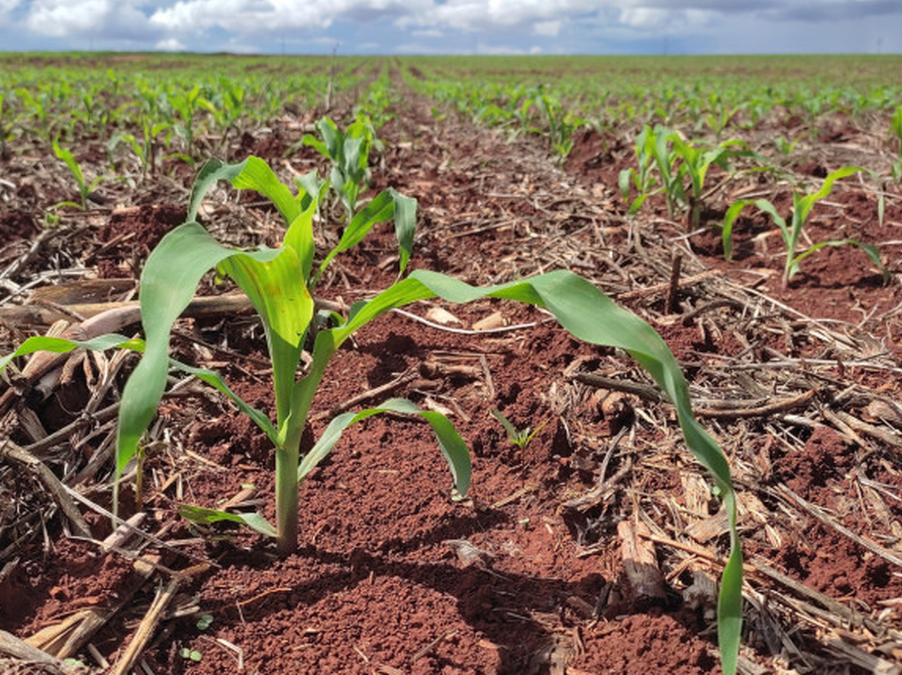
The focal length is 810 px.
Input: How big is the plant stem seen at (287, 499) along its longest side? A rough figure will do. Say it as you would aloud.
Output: Six centimetres.
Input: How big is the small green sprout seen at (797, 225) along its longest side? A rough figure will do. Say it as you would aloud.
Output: Seventeen centimetres.
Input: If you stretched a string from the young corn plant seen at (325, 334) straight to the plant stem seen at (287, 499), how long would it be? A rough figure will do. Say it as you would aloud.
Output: Ten centimetres.
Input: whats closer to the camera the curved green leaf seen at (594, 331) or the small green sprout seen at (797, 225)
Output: The curved green leaf.
